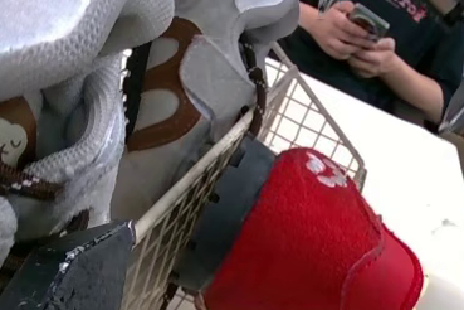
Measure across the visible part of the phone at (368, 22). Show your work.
Actual span ≈ 7.4 cm
Endpoints: (353, 9), (383, 34)
Apparent span = √((383 - 353)² + (34 - 9)²) = 39 px
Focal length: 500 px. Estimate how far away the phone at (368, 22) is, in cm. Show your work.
Distance from the camera = focal length · actual span / apparent span = 500 · 7.4 / 39 = 94.9 cm
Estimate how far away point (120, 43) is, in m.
0.10
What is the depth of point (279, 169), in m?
0.16
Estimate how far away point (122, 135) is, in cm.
12.4
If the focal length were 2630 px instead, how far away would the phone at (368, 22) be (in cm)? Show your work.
Distance from the camera = focal length · actual span / apparent span = 2630 · 7.4 / 39 = 499.0 cm
